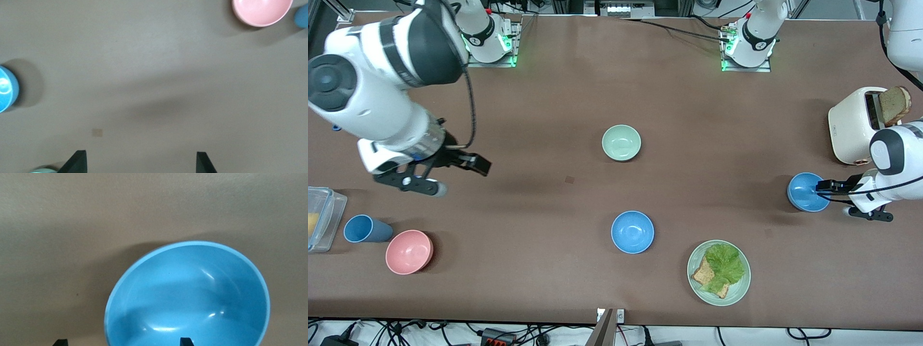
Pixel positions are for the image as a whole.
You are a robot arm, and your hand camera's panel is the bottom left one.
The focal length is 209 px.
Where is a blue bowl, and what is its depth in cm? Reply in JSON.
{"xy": [188, 315], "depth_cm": 21.5}
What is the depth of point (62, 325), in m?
0.22
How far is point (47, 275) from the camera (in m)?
0.20
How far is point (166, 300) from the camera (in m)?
0.21
